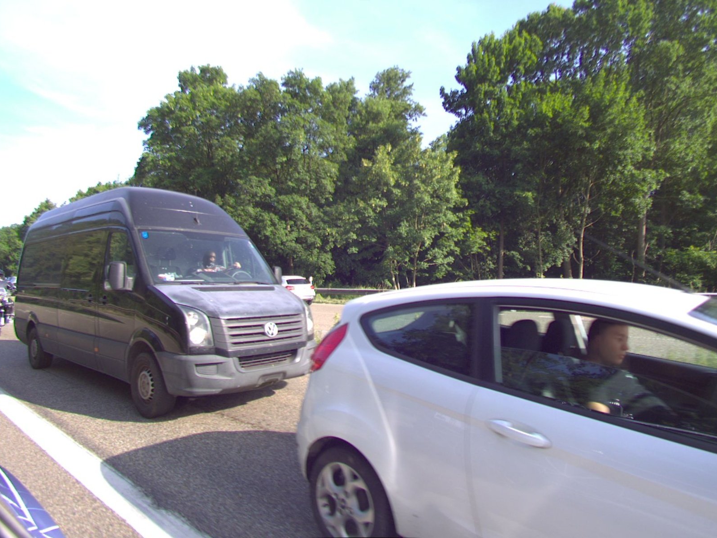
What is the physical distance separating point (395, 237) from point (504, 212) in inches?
495

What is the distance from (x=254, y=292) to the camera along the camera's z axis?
5.19m

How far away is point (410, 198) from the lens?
2879 cm

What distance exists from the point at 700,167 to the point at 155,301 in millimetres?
44528

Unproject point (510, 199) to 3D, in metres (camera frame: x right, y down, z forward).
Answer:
(10.79, -4.79, 31.49)

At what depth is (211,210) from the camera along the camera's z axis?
640 centimetres

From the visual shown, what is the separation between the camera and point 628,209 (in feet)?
125

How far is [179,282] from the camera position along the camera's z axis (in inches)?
198

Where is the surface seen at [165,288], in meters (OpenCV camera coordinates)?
(-2.04, 0.20, 4.77)

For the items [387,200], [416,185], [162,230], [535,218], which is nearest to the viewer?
[162,230]

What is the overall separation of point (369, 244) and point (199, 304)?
2405 cm

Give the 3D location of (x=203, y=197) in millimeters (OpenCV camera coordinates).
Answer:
(-2317, -1032, 6738)

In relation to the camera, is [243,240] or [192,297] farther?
[243,240]

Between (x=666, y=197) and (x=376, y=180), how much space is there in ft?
104

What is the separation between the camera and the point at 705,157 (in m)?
42.2

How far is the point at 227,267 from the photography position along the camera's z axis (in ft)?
21.2

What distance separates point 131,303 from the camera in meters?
4.96

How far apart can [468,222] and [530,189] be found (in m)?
6.06

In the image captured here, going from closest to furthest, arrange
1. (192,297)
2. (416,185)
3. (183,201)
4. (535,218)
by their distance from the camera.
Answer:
(192,297), (183,201), (416,185), (535,218)

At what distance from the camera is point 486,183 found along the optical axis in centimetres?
3156

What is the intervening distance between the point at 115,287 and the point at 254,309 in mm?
1538

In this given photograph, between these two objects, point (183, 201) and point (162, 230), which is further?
point (183, 201)
